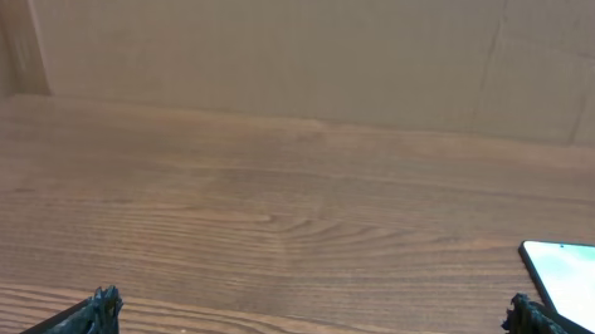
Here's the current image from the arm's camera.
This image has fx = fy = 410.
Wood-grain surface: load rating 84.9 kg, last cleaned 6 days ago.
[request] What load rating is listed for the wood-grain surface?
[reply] 84.9 kg
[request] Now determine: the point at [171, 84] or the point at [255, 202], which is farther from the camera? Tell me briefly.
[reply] The point at [171, 84] is the farther one.
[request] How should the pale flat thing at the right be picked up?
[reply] Gently, by its edges
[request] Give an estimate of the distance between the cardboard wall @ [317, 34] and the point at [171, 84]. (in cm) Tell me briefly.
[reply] Roughly 23.7 cm in a straight line.
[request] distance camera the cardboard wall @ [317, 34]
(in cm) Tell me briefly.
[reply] I'd say 56.6 cm.
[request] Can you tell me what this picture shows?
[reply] A robot gripper's dark fingertips reach into view over a brown wood-grain surface, with a plain tan panel behind it and a pale, dark-edged flat object at the right.
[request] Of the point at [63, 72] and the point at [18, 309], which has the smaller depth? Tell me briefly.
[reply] The point at [18, 309], by the look of it.
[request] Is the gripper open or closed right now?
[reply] The gripper is open, with its two fingers far apart at the bottom corners.
